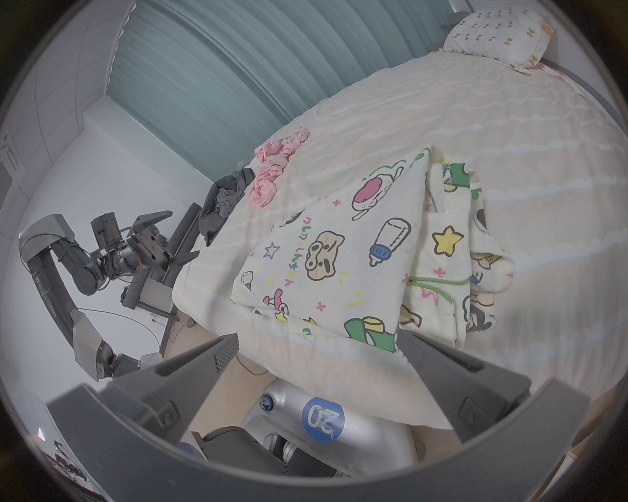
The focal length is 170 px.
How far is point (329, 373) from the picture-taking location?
148mm

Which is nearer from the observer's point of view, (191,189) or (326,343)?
(326,343)

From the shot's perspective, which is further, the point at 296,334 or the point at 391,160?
the point at 391,160

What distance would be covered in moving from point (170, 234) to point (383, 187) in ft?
8.862

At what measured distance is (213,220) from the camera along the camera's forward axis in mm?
646

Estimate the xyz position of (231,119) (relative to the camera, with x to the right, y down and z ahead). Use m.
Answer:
(-0.846, -1.345, 1.350)

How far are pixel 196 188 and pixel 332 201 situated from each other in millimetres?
2667

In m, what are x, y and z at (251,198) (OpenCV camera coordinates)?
(-0.198, -0.167, 0.502)

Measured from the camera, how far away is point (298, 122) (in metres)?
0.918

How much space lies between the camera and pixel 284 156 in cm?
57.1

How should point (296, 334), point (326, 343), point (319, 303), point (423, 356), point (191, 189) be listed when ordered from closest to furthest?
point (423, 356) → point (319, 303) → point (326, 343) → point (296, 334) → point (191, 189)

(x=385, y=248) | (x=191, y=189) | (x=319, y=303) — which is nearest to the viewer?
(x=385, y=248)

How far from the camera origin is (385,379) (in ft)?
0.382

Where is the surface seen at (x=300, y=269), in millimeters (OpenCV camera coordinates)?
(-13, 18, 161)

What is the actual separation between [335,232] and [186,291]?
69.7 centimetres

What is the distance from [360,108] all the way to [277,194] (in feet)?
1.327

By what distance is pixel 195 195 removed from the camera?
2034mm

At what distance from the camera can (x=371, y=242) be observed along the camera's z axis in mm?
117

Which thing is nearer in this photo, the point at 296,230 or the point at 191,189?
the point at 296,230

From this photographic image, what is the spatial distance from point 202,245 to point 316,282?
2.555 feet

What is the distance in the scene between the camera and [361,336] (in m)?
0.107

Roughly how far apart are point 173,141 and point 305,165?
8.145ft

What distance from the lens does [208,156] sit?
1795 mm
